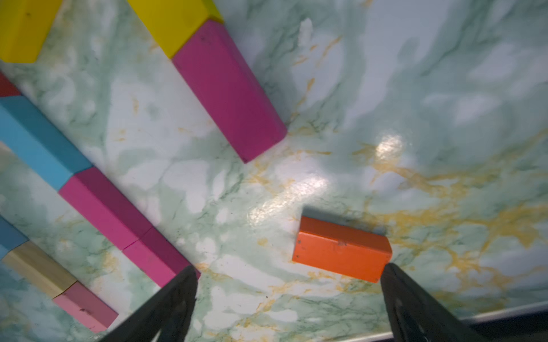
Side to side, the width of the loose orange block is about 31 mm.
The longest side of the loose orange block is approximately 60 mm.
